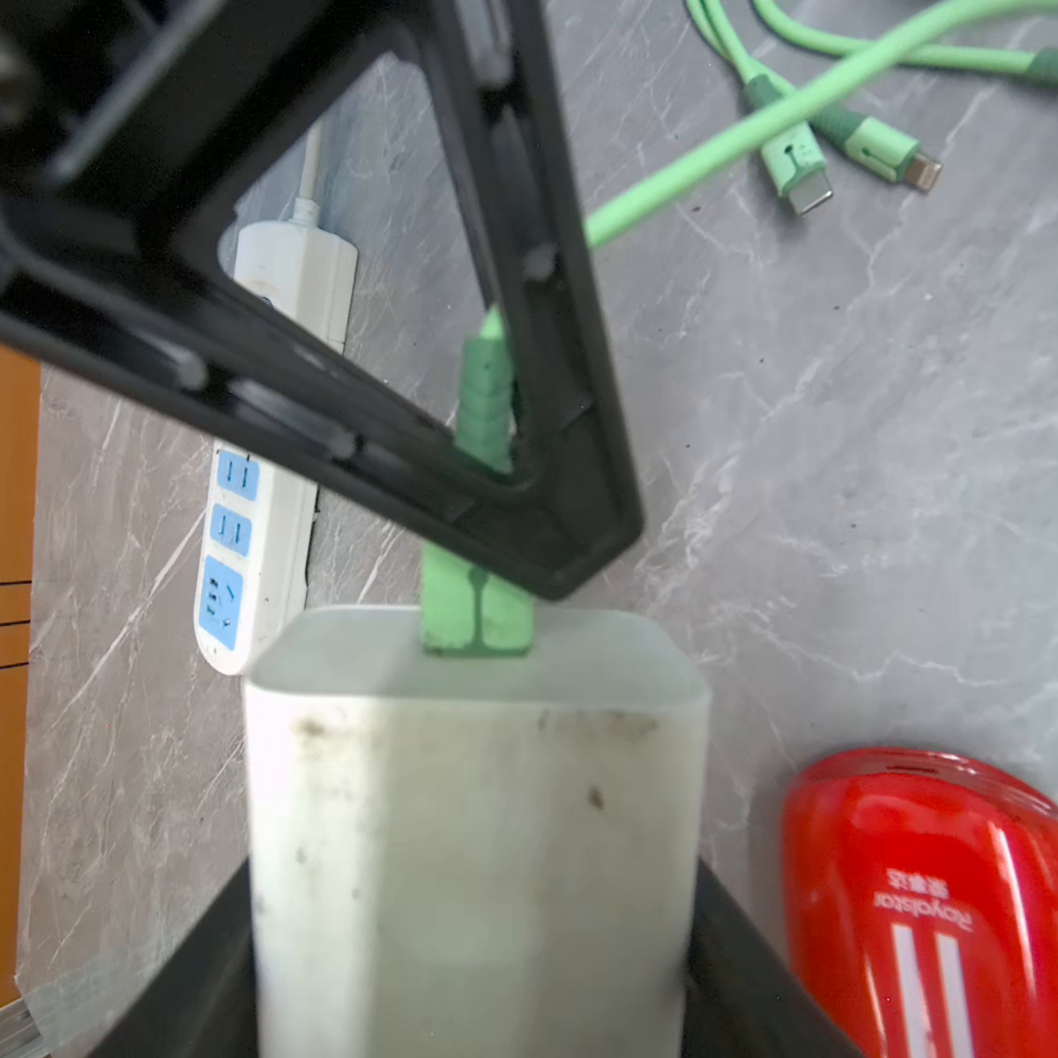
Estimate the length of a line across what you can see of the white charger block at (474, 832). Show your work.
True span ≈ 5.0 cm
Edge pixels: (250, 832), (698, 832)
Span in the image = 698 − 250 = 448 px
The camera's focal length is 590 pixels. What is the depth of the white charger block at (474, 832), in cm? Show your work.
Depth = focal length × true span / span in the image = 590 × 5.0 / 448 = 6.6 cm
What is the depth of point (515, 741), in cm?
6.4
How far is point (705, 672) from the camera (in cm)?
16.9
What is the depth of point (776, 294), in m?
0.16
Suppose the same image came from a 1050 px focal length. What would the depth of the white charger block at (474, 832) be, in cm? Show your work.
Depth = focal length × true span / span in the image = 1050 × 5.0 / 448 = 11.7 cm
